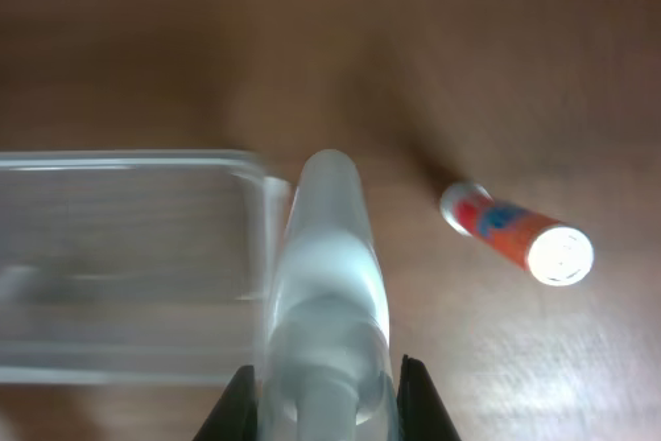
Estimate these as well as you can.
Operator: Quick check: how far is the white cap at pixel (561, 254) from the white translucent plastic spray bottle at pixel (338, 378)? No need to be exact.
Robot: 16cm
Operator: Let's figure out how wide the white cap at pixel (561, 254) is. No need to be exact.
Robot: 3cm
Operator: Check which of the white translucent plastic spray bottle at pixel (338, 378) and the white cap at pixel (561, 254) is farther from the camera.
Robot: the white cap
